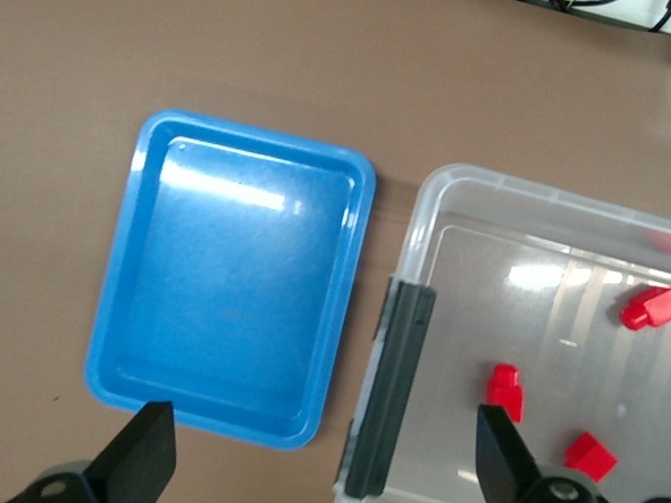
For point (x=434, y=196) and point (x=410, y=21), whose distance to the camera is larger? -> Point (x=410, y=21)
Distance from the red block located at (x=503, y=389) to the black latch located at (x=387, y=405)? -> 18.7 cm
Which has more distance from the camera: the black latch located at (x=387, y=405) or the empty blue tray located at (x=123, y=314)? -> The empty blue tray
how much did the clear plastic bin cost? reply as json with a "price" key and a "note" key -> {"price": null, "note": "can't tell the price from a photo"}
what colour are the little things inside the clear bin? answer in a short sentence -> they're red.
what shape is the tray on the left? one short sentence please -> it's a rectangle with rounded corners.
